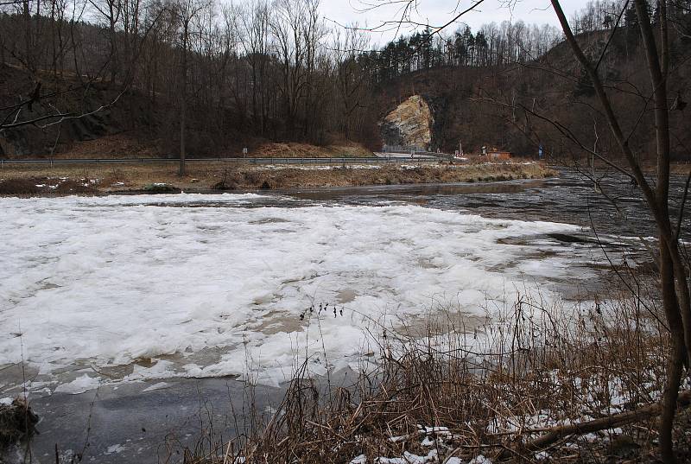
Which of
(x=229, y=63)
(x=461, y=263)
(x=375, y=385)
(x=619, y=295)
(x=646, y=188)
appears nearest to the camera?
(x=646, y=188)

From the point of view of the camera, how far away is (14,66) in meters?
41.9

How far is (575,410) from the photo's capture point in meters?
3.52

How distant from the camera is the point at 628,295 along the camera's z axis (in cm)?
838

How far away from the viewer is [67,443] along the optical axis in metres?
4.37

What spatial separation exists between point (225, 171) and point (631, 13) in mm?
32310

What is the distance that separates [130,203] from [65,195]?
535 centimetres

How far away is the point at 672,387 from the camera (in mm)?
2293

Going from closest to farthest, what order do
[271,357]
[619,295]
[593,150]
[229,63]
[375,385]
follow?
1. [593,150]
2. [375,385]
3. [271,357]
4. [619,295]
5. [229,63]

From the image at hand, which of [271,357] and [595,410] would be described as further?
[271,357]

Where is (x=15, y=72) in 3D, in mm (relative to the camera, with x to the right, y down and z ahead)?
(-27004, -13095, 39469)

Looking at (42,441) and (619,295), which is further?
(619,295)

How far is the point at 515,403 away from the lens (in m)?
4.18

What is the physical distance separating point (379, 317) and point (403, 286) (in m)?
2.10

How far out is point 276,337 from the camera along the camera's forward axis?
696cm

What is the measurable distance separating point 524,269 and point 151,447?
8.82 meters

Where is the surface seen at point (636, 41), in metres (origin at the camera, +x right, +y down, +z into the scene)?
(2.07, -1.35, 3.43)

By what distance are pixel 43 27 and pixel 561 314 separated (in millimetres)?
49872

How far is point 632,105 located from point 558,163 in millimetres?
2480

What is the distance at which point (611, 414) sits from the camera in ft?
10.5

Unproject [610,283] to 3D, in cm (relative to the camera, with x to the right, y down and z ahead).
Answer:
(516, 101, 939)

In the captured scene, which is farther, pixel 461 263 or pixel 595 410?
pixel 461 263

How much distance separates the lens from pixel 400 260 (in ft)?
38.7
